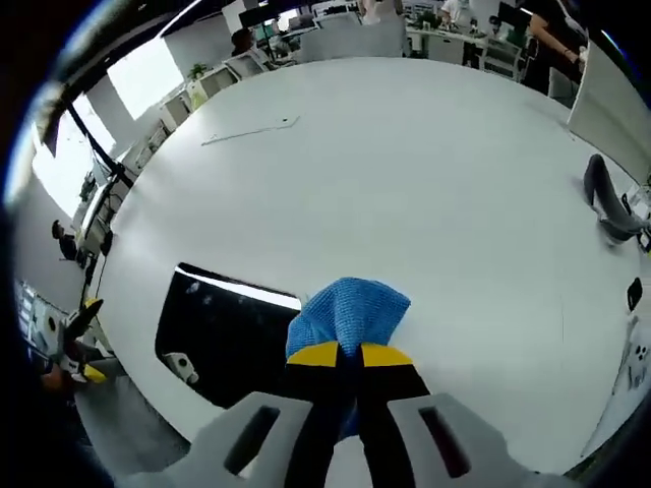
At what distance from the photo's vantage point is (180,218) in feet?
1.058

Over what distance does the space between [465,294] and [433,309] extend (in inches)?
1.54

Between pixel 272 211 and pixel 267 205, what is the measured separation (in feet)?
0.052

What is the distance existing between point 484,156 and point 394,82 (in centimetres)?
34.8

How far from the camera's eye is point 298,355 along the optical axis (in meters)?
0.090

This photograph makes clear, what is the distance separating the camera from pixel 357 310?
0.345 ft

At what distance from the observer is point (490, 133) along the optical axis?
0.295m

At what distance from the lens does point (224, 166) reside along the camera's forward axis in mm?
364

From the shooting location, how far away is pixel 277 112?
0.435 metres

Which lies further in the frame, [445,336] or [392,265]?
[392,265]

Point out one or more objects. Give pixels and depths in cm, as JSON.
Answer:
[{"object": "crumpled blue cleaning cloth", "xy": [348, 315], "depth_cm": 10.3}]

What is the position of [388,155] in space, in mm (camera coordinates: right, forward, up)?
(75, 293, 138)

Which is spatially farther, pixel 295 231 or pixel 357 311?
pixel 295 231

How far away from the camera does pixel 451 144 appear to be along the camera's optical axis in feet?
0.952

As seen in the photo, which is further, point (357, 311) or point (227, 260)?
point (227, 260)

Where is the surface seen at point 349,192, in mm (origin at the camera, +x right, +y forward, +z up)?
(15, 269, 70)

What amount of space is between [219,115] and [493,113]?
0.821 meters

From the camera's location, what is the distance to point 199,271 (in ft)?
0.824
